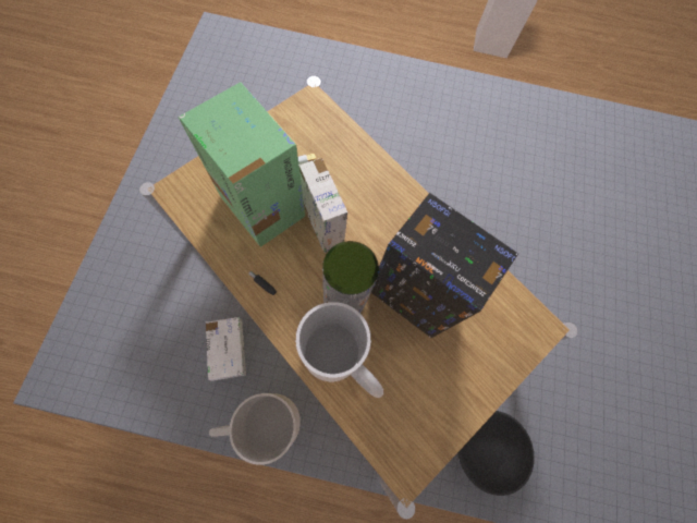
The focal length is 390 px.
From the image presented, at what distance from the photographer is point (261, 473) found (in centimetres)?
139.0

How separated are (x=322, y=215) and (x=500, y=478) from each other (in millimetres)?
493

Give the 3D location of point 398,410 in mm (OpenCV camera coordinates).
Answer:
(57, 172, 449)

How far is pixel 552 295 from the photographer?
705 millimetres

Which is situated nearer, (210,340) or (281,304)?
(281,304)

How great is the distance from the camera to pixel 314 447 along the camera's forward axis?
603 mm

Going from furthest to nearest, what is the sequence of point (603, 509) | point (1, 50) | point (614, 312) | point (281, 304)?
point (1, 50), point (614, 312), point (603, 509), point (281, 304)

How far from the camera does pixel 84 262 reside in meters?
0.679

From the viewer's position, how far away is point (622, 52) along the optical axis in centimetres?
215.6

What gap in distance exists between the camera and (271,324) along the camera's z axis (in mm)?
473

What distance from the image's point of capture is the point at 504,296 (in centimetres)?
50.0

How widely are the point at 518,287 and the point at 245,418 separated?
1.466 feet

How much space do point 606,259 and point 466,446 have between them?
0.439m

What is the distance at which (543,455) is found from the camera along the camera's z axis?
61.7 cm

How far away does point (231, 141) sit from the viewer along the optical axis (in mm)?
369

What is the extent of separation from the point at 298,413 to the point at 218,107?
459mm

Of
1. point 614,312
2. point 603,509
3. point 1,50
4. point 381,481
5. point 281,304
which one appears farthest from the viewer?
point 1,50

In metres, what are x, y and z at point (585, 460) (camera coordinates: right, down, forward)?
(0.377, 0.317, 0.618)

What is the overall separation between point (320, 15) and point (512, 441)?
2260mm

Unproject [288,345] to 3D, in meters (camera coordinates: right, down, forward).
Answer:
(-0.072, 0.101, 0.465)

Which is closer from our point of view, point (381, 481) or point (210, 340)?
point (381, 481)

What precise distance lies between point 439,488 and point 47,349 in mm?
660

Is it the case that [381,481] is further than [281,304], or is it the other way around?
[381,481]
